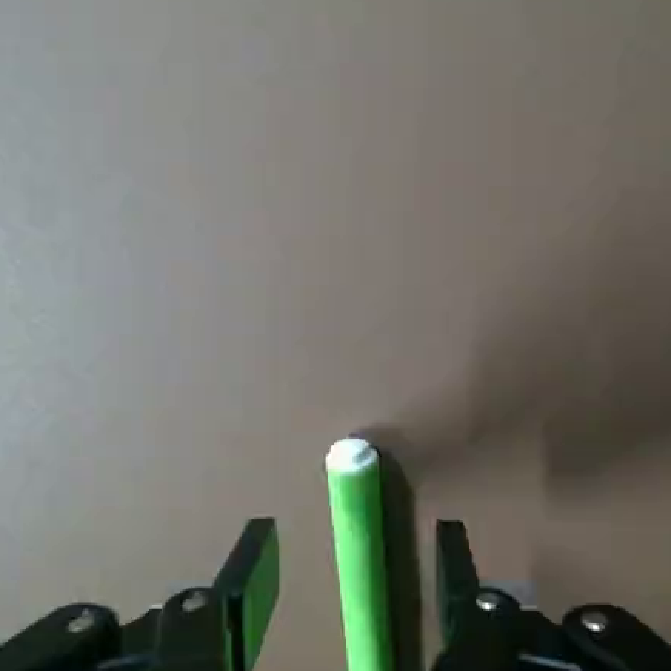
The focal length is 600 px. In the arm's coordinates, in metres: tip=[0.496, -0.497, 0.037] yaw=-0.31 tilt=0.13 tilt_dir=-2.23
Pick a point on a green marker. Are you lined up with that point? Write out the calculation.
Green marker: at (356, 550)
Going straight down, the gripper lands at: (364, 512)
Offset right in the image ≈ -0.002 m
Offset up in the image ≈ -0.012 m
Image right, in the arm's axes = (cos(yaw), sin(yaw)) = (cos(-0.31), sin(-0.31)) = (0.952, -0.305)
Image up, in the arm's axes = (-sin(yaw), cos(yaw)) = (0.305, 0.952)
Move = offset right · image right + offset up · image up = -0.002 · (0.952, -0.305) + (-0.012) · (0.305, 0.952) = (-0.006, -0.011) m
New position = tip + move = (0.496, -0.497) + (-0.006, -0.011) = (0.490, -0.508) m
Distance to move = √((-0.006)² + (-0.011)²) = 0.013 m
Lined up (within 0.02 m)? 0.013 < 0.02, so yes
